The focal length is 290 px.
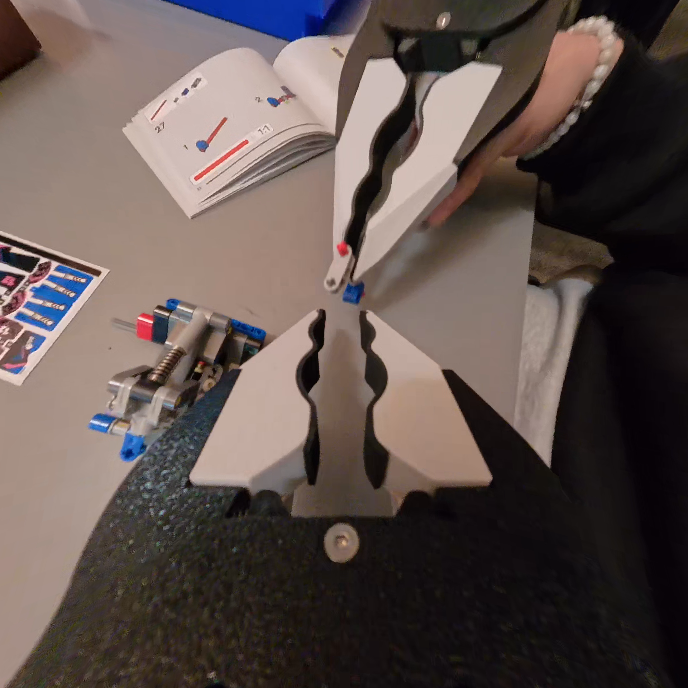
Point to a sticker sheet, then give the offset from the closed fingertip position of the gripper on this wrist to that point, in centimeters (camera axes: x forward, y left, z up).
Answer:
(37, 297), offset (2.2, 18.6, 1.4)

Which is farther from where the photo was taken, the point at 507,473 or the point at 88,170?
the point at 88,170

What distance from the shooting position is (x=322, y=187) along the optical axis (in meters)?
0.225

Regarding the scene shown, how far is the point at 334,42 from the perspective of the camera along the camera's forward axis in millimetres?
268

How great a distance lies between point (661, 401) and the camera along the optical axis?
6.85 inches

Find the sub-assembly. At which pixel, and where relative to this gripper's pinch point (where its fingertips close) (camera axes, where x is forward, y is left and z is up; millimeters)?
(338,273), offset (-19, 3, 18)

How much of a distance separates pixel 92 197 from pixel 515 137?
10.59 inches

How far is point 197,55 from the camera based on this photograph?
26.3 centimetres

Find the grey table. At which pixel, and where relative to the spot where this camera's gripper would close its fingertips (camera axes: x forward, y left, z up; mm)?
[93, 167], offset (58, 183, 114)

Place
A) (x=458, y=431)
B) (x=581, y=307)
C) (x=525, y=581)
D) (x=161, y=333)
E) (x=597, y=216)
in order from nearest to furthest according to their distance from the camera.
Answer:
1. (x=525, y=581)
2. (x=458, y=431)
3. (x=161, y=333)
4. (x=597, y=216)
5. (x=581, y=307)

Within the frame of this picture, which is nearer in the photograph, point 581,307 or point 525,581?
point 525,581

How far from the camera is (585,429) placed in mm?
203

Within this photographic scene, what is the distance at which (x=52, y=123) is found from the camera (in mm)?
221

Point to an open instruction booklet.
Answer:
(230,130)

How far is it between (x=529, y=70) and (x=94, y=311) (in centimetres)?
24.9

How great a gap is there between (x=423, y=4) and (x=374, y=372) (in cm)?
16.4

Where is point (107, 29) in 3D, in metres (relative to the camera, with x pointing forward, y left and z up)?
(0.263, 0.215, 0.286)

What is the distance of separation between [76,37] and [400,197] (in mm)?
357

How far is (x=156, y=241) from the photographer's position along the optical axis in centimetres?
19.6

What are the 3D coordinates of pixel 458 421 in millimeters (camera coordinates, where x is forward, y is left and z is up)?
(78, -31, -21)

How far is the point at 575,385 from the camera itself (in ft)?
0.722
